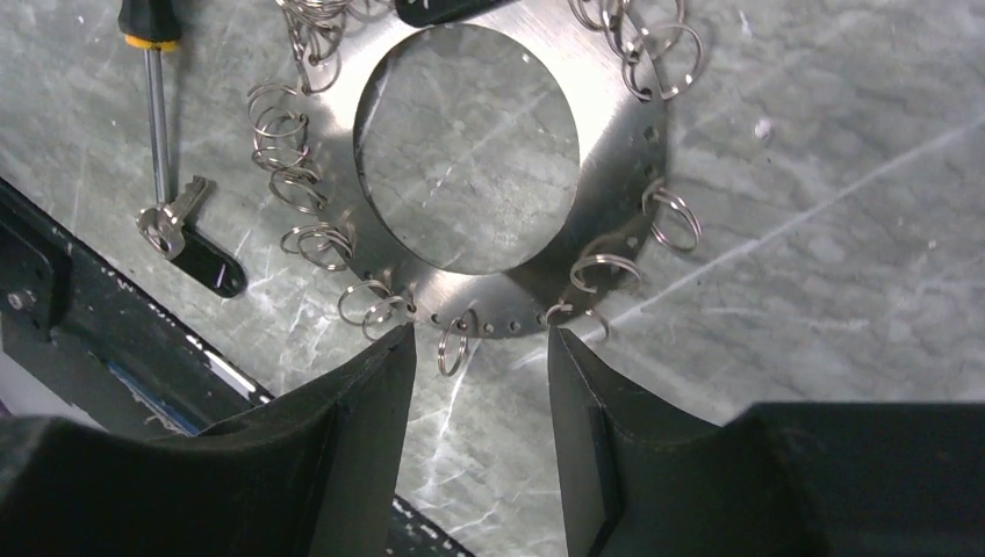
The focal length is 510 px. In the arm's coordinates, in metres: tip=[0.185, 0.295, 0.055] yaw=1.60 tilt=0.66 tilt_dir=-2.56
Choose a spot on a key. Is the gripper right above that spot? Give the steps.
Key: at (162, 219)
Where the gripper would land: (531, 292)
Offset right in the picture ≈ -0.180 m
Offset up in the picture ≈ 0.017 m
Picture right, in the arm's axes = (cos(yaw), sin(yaw)) = (cos(1.60), sin(1.60)) = (-0.029, 1.000)
Picture up, in the arm's axes = (-sin(yaw), cos(yaw)) = (-1.000, -0.029)
Move = offset right × picture right + offset up × picture up = -0.180 × (-0.029, 1.000) + 0.017 × (-1.000, -0.029) = (-0.012, -0.180) m
Goal = tip + move = (0.185, 0.295) + (-0.012, -0.180) = (0.173, 0.115) m
Length of the move = √((-0.012)² + (-0.180)²) = 0.180 m
Lined up (within 0.02 m)? 0.180 ≥ 0.02, so no
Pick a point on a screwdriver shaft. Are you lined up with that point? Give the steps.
Screwdriver shaft: at (152, 55)
Where the gripper would land: (531, 292)
Offset right in the picture ≈ -0.158 m
Offset up in the picture ≈ 0.088 m
Picture right, in the arm's axes = (cos(yaw), sin(yaw)) = (cos(1.60), sin(1.60)) = (-0.029, 1.000)
Picture up, in the arm's axes = (-sin(yaw), cos(yaw)) = (-1.000, -0.029)
Move = offset right × picture right + offset up × picture up = -0.158 × (-0.029, 1.000) + 0.088 × (-1.000, -0.029) = (-0.083, -0.161) m
Goal = tip + move = (0.185, 0.295) + (-0.083, -0.161) = (0.102, 0.134) m
Length of the move = √((-0.083)² + (-0.161)²) = 0.181 m
Lined up (within 0.02 m)? 0.181 ≥ 0.02, so no
